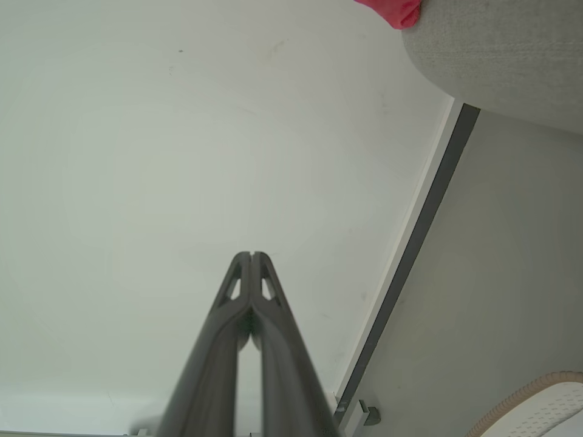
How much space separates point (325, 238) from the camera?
2.366 ft

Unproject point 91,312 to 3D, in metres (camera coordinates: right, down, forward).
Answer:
(-0.538, 0.252, 0.716)

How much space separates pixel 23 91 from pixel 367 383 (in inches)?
46.11

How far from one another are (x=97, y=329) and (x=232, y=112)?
68.8 cm

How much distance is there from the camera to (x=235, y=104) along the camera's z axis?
0.567 meters

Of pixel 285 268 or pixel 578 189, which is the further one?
pixel 285 268

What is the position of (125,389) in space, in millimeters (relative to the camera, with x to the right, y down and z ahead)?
(-538, 555, 855)

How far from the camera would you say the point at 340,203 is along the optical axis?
688 millimetres

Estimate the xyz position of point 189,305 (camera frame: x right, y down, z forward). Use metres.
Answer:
(-0.272, 0.232, 0.749)

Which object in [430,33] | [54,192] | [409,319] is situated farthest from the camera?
[409,319]

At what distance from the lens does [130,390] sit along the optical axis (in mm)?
858

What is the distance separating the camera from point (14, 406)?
82.6 centimetres

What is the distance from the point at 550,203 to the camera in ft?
1.681

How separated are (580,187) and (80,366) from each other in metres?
1.219

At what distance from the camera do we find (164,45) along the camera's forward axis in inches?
19.94

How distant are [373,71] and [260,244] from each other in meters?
0.415

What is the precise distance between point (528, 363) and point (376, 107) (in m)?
0.522

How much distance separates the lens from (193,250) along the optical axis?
683mm

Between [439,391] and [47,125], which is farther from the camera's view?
[439,391]

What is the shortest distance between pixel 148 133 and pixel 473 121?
2.129ft

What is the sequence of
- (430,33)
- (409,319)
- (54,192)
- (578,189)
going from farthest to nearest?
(409,319), (54,192), (578,189), (430,33)

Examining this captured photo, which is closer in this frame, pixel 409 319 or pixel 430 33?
pixel 430 33

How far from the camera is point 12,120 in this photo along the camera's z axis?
0.506m
